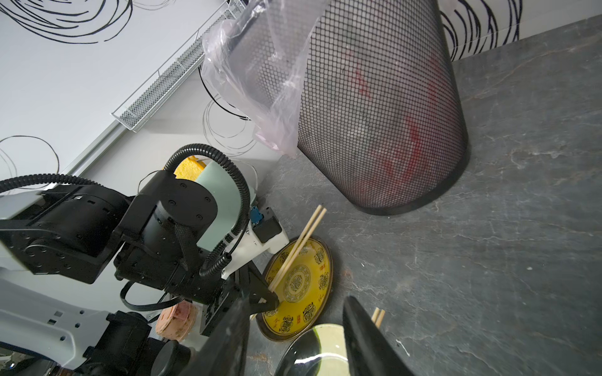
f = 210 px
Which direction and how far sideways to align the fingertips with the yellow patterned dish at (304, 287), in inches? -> 0.5 inches right
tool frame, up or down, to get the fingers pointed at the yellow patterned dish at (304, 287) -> down
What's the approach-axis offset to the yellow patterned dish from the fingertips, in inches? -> 6.0 inches
